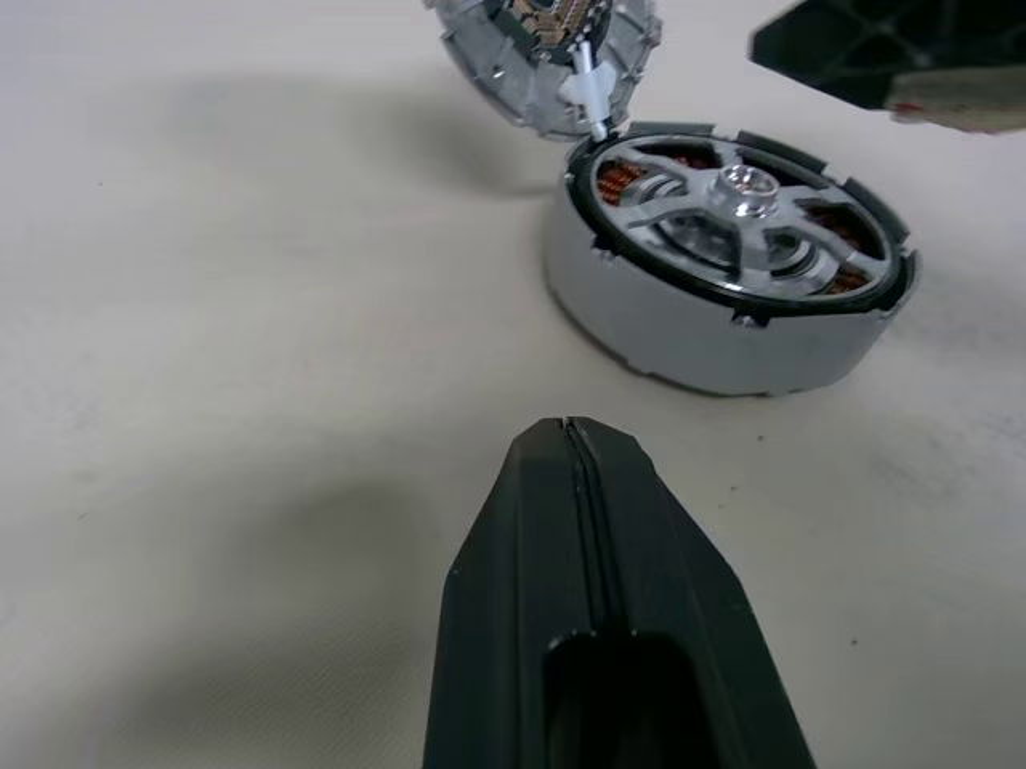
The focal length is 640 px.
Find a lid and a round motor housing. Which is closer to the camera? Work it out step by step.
Lid: pixel (557, 64), depth ≈ 17.3 cm
Round motor housing: pixel (731, 271), depth ≈ 14.9 cm
Comparison: 14.9 < 17.3
Answer: round motor housing
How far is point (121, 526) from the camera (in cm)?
11.5
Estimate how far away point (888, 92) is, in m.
0.135
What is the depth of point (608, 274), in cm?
14.6
